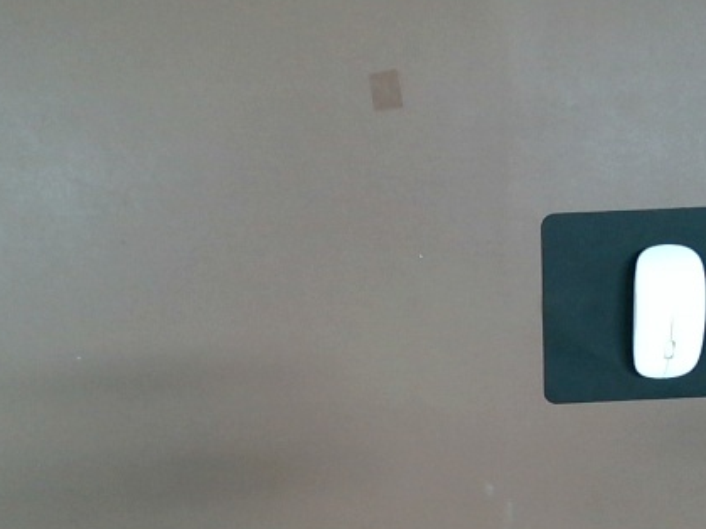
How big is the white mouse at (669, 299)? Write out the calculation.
True span ≈ 11.1 cm
Opposite edges: (667, 378), (671, 245)
Apparent span = √((671 − 667)² + (378 − 245)²) = 133 px
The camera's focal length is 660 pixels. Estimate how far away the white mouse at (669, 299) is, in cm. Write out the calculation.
Distance from the camera = focal length × true span ÷ apparent span = 660 × 11.1 ÷ 133 = 55.1 cm
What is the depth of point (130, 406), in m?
0.568
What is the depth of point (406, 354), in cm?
55.9
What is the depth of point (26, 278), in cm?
55.2
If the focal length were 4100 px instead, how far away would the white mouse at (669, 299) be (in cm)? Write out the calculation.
Distance from the camera = focal length × true span ÷ apparent span = 4100 × 11.1 ÷ 133 = 342.2 cm
